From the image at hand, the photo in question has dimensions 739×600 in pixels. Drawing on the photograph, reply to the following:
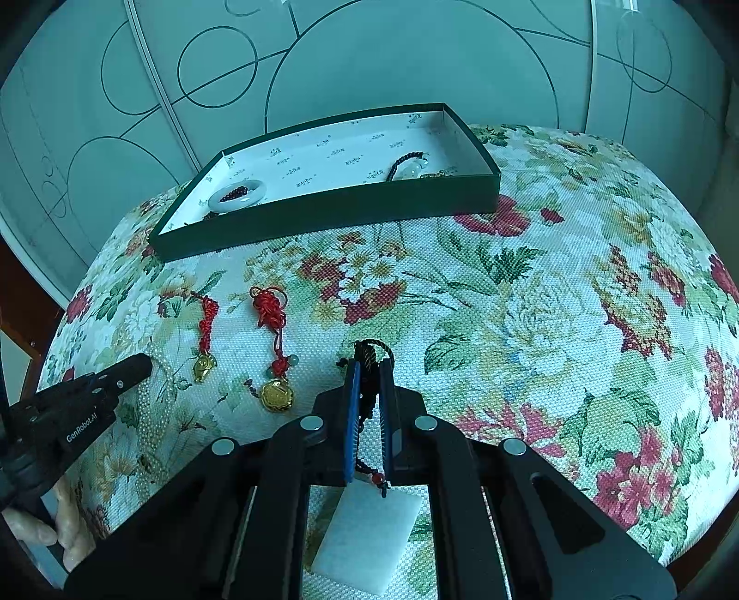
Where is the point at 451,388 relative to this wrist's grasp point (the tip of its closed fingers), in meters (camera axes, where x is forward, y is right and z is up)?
(0.001, 0.038, -0.007)

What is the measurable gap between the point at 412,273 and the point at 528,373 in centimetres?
9.3

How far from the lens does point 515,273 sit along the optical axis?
0.165 m

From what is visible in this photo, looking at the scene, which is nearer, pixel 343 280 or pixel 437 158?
pixel 343 280

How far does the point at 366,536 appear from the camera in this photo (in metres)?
0.089

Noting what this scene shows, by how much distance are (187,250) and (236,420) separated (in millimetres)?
184

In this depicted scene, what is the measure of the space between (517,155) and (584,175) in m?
0.083

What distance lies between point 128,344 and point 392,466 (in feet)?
0.853

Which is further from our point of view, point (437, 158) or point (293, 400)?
point (437, 158)

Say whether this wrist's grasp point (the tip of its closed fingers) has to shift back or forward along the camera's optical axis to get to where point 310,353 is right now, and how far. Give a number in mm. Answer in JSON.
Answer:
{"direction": "forward", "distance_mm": 26}

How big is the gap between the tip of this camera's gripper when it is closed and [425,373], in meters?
0.028

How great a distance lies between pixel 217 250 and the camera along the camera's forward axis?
0.238 meters

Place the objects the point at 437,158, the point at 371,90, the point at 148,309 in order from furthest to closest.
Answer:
the point at 371,90 → the point at 437,158 → the point at 148,309

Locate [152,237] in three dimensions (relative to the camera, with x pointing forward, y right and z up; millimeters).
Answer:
(221, -220, 61)

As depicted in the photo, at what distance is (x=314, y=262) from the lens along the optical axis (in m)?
0.200

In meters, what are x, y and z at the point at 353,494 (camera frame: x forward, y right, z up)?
(0.102, -0.007, -0.085)

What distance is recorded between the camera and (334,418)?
85 millimetres

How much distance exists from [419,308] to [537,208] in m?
0.142

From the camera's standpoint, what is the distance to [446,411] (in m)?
0.123

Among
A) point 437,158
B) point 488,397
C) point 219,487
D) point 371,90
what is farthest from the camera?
point 371,90

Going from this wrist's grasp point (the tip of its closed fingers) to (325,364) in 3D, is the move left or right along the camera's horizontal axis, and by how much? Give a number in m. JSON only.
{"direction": "left", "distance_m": 0.025}

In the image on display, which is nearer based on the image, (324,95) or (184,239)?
(184,239)

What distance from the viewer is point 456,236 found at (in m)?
0.193

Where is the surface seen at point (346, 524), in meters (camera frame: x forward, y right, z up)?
(0.094, -0.010, -0.097)

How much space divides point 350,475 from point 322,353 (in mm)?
93

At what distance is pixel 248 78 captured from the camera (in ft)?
1.012

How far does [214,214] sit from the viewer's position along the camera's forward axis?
10.60 inches
